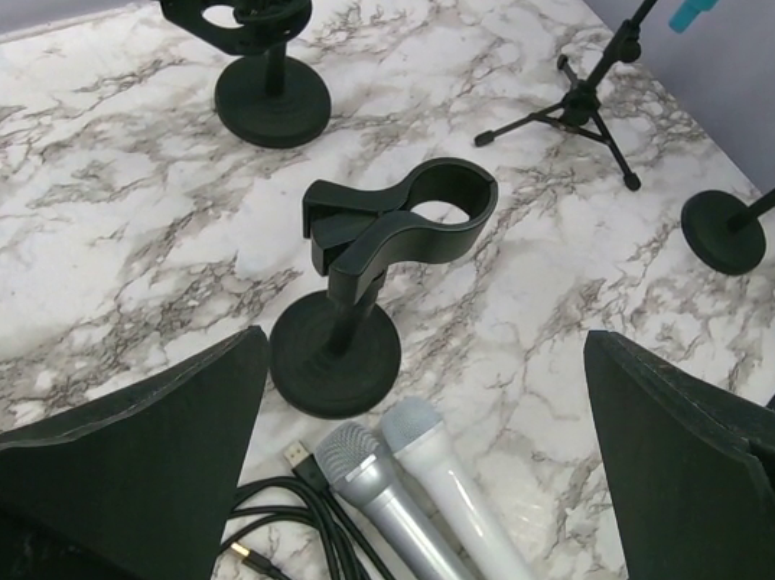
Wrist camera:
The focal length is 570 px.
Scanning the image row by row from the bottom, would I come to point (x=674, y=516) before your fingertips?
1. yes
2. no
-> 1
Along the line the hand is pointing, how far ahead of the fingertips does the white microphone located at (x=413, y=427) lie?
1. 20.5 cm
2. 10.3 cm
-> 2
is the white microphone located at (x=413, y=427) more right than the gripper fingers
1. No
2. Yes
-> 1
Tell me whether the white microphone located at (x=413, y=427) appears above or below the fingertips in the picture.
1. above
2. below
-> 2
